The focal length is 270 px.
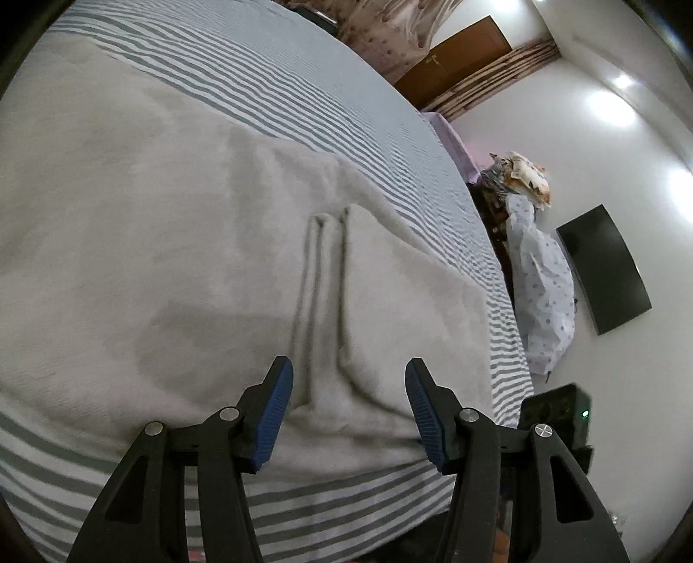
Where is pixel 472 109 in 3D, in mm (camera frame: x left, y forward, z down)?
(-1747, 2744, -2541)

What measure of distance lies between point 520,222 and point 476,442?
6.669ft

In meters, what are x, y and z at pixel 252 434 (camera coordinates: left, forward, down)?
(0.029, 0.069, 0.043)

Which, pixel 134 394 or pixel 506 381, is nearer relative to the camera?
pixel 134 394

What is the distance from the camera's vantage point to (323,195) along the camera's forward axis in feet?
0.755

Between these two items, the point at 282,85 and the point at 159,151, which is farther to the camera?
the point at 282,85

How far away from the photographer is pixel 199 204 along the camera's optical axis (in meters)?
0.140

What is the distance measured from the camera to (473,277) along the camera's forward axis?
502 millimetres

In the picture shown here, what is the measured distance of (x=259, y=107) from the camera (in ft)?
0.703

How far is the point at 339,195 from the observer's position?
24.5 cm

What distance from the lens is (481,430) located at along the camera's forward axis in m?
0.066

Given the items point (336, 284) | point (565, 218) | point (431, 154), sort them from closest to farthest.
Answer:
point (336, 284) < point (431, 154) < point (565, 218)

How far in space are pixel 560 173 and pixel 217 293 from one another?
3.031m

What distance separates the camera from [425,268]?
28.3 cm

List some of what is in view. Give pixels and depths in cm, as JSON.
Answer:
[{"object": "pants", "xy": [173, 243], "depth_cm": 12.2}, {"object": "striped sheet", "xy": [303, 87], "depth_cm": 30.8}]

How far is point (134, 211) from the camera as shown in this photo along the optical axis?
0.106 m

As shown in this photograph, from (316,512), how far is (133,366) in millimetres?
138

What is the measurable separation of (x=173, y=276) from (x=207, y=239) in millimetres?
33
